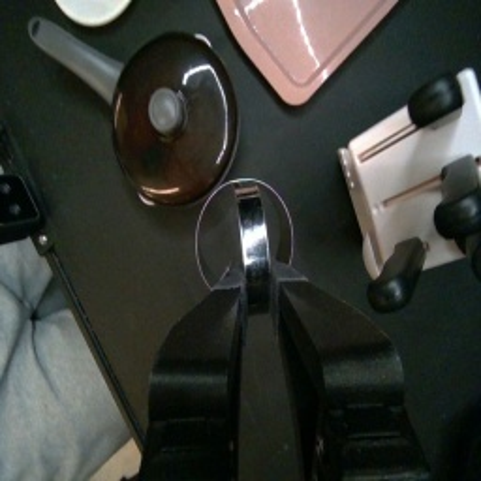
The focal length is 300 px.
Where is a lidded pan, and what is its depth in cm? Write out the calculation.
Pixel: (173, 113)
Edges: (114, 111), (208, 46)
Apparent span = √((208 - 114)² + (111 - 46)²) = 114 px
Actual span ≈ 9.2 cm
Depth = focal length · actual span / apparent span = 300 · 9.2 / 114 = 24.2 cm
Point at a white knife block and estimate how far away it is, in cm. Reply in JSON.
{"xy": [414, 179], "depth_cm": 16.3}
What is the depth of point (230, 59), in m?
0.29
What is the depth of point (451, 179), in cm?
13.2
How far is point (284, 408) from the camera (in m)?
0.29
